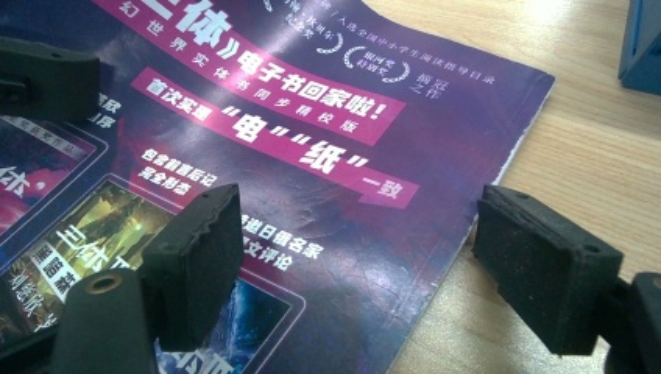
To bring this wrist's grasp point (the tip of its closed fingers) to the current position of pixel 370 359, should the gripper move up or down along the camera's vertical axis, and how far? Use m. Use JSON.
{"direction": "down", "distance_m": 0.035}

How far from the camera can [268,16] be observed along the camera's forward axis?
0.154m

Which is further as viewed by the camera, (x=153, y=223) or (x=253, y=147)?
(x=253, y=147)

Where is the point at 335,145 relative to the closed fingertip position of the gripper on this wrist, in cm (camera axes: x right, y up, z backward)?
(-0.7, 2.3, -0.8)

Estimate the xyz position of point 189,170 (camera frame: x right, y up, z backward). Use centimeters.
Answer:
(-4.5, 0.6, -10.9)

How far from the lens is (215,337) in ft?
0.303

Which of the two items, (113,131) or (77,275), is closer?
(77,275)

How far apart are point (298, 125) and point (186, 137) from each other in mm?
40

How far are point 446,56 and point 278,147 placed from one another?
78 millimetres

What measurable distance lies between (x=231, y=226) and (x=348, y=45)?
0.101 metres

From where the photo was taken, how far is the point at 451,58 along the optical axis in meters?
0.136

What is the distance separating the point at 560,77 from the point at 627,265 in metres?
0.078

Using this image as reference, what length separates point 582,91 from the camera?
131 mm

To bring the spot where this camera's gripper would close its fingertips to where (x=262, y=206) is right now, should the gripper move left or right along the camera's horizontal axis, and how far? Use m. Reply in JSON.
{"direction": "left", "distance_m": 0.030}

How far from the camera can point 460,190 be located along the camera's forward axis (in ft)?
0.347

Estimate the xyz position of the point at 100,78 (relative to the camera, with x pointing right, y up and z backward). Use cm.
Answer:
(-9.6, 4.6, -14.2)

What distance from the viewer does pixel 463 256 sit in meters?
0.104

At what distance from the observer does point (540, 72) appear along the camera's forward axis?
0.127 metres

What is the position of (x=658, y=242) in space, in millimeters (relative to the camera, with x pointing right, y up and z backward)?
(97, -16, -99)

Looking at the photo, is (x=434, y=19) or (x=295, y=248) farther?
(x=434, y=19)

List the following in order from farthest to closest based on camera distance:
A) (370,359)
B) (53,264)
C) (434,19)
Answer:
(434,19), (53,264), (370,359)

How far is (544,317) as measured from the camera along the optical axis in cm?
6.8

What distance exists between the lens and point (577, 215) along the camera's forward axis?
10.6cm

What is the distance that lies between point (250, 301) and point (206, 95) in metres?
0.085

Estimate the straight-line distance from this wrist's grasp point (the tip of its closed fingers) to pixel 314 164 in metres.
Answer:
0.022

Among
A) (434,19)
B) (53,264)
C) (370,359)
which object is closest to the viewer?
(370,359)
